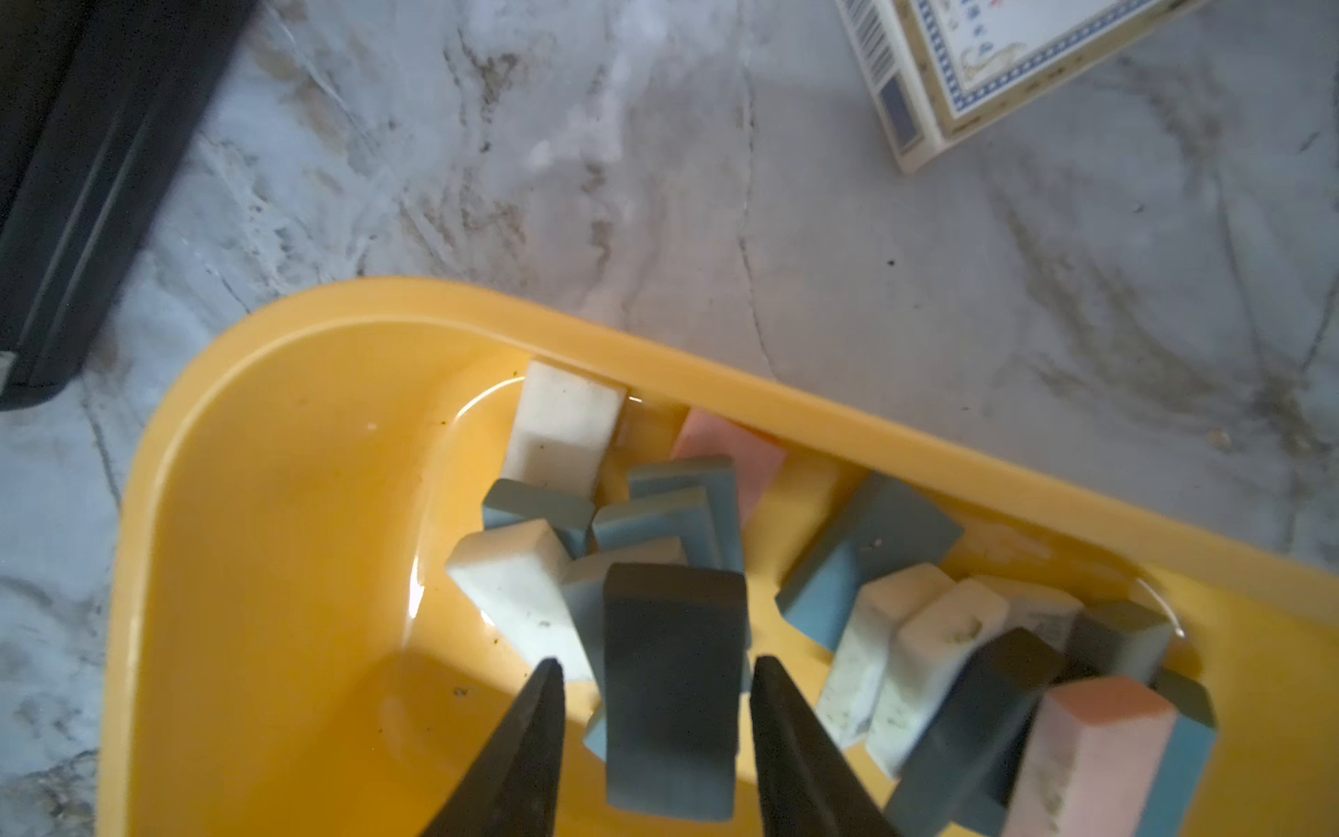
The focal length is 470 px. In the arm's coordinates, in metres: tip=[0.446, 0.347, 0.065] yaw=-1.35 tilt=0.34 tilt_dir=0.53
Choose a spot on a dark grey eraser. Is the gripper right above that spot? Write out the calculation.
Dark grey eraser: pixel (673, 687)
Spot straight below the gripper: (663, 684)
Offset right in the image ~ 0.003 m
Offset up in the image ~ 0.010 m
Image right, in the arm's axes = (cos(yaw), sin(yaw)) = (cos(-1.35), sin(-1.35)) = (0.219, -0.976)
Image up, in the arm's axes = (-sin(yaw), cos(yaw)) = (0.976, 0.219)
Move = offset right * image right + offset up * image up = 0.003 * (0.219, -0.976) + 0.010 * (0.976, 0.219) = (0.010, -0.001) m
Goal = tip + move = (0.446, 0.347) + (0.010, -0.001) = (0.456, 0.346) m
Length of the move = sqrt(0.010**2 + (-0.001)**2) = 0.010 m
Lined up (within 0.02 m)? 0.010 < 0.02, so yes
